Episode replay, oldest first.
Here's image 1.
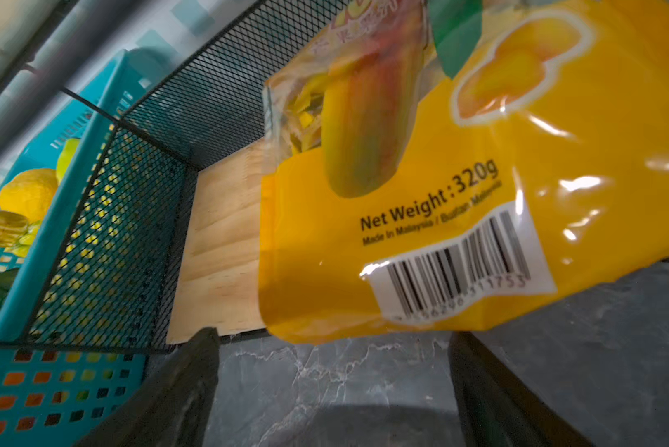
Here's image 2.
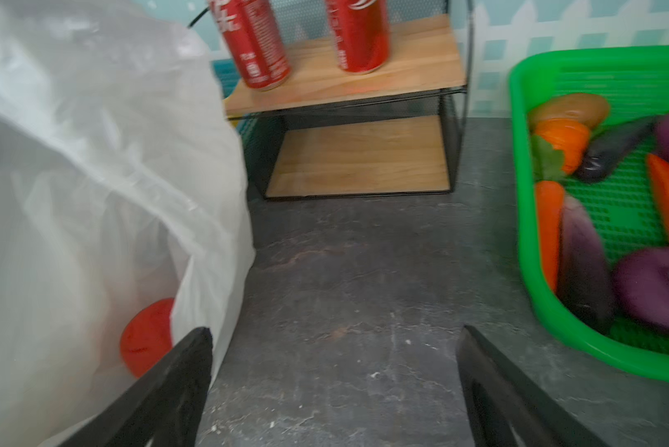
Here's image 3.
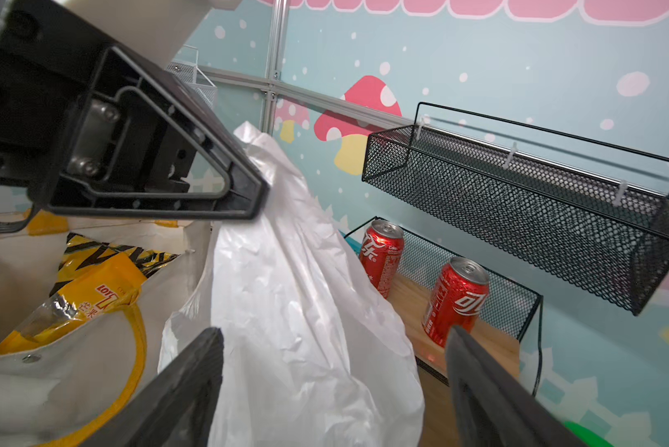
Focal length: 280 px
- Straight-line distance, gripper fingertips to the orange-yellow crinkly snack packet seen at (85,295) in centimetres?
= 42.9
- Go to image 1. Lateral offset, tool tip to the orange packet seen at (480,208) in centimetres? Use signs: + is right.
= +3.9
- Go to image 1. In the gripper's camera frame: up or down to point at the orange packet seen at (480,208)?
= up
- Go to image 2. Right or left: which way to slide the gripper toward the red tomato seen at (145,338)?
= left
